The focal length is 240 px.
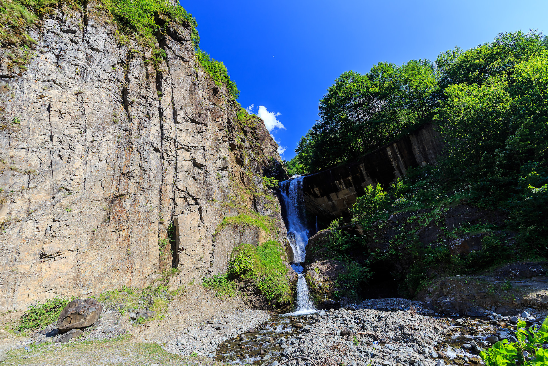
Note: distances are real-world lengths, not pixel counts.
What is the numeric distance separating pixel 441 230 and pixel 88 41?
2227 cm

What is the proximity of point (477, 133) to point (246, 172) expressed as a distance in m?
16.4

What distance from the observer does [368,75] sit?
27891mm

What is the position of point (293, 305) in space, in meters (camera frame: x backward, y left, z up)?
(-14.28, -1.16, -7.40)

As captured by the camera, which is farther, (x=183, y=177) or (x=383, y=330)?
(x=183, y=177)

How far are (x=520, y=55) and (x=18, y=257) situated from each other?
36.8 meters

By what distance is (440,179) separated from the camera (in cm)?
1836

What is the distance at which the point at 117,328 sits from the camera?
350 inches

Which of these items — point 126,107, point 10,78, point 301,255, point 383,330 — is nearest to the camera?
point 383,330

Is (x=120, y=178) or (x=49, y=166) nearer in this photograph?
(x=49, y=166)

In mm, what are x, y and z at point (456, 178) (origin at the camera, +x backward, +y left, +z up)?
(-16688, -12869, 292)

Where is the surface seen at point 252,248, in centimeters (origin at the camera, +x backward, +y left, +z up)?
(-1591, 145, -436)

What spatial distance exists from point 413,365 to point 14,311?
13.0m

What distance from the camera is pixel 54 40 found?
38.5 ft

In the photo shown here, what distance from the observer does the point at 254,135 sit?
31.8 m

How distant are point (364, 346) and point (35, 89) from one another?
16.9 meters

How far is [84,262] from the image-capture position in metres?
10.2

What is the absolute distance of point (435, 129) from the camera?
69.5 ft

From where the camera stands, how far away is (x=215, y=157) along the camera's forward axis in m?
17.1

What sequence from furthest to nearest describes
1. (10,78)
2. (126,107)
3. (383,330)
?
1. (126,107)
2. (10,78)
3. (383,330)

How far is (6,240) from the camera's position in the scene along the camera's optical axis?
8.80 meters

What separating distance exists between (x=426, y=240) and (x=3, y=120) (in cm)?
2134

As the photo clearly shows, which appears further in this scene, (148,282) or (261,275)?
(261,275)
